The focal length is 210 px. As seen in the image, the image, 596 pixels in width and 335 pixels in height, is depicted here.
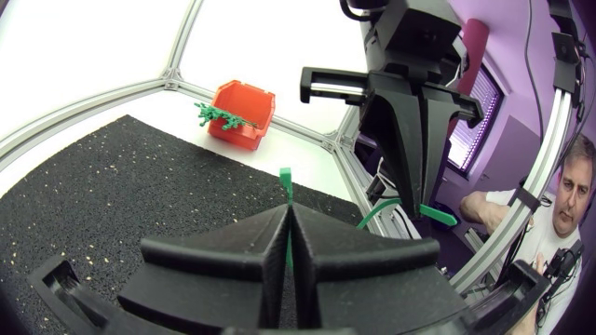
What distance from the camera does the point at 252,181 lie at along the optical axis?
15.25 inches

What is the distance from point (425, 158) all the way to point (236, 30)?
755 millimetres

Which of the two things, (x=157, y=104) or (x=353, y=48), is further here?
(x=353, y=48)

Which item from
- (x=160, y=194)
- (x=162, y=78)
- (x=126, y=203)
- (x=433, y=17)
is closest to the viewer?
(x=433, y=17)

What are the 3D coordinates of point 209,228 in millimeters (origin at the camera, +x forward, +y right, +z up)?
(247, -102, -99)

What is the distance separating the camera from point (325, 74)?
146 millimetres

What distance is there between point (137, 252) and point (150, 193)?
0.335 ft

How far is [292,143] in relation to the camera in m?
0.694

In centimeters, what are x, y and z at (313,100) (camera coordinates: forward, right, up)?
(76.4, 8.9, 18.9)

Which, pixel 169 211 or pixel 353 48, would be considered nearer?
pixel 169 211

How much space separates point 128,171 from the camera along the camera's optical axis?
254 mm

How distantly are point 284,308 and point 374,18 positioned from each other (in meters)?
0.304

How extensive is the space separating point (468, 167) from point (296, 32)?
3.732 metres

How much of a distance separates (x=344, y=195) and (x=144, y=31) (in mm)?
734

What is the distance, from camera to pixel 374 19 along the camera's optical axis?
15.2cm

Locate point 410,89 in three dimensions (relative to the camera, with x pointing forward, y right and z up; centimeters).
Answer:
(12.4, 8.3, 4.3)

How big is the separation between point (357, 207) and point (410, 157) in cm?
37.8

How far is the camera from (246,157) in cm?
48.1

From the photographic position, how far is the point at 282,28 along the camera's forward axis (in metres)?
0.658

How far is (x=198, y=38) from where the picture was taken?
0.661 meters

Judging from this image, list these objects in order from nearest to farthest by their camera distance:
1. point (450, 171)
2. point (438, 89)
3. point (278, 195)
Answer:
point (438, 89)
point (278, 195)
point (450, 171)

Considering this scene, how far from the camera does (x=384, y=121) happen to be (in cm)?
14.3

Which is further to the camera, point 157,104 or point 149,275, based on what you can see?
point 157,104
